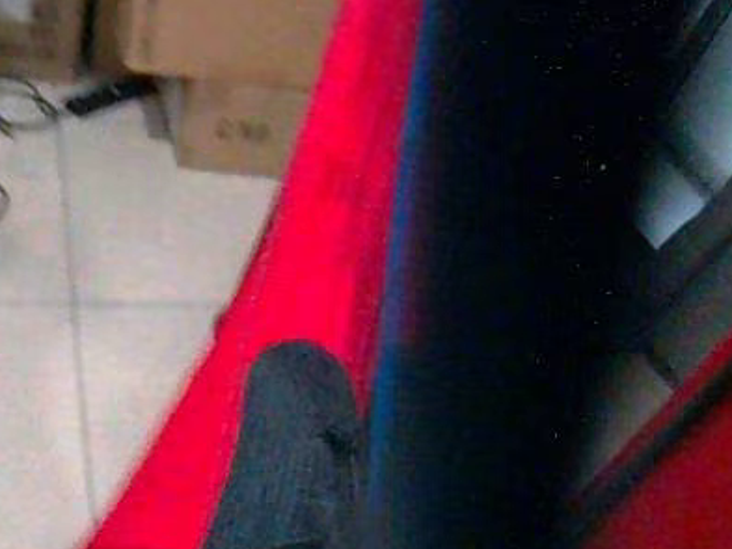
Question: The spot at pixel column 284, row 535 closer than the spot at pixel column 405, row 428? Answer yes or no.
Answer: yes

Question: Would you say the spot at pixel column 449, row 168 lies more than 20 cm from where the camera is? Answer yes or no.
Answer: no

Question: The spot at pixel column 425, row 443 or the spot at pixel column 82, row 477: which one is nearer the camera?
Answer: the spot at pixel column 425, row 443

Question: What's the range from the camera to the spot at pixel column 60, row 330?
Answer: 98.2 cm

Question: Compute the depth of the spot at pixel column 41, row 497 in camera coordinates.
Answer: 82.4 cm

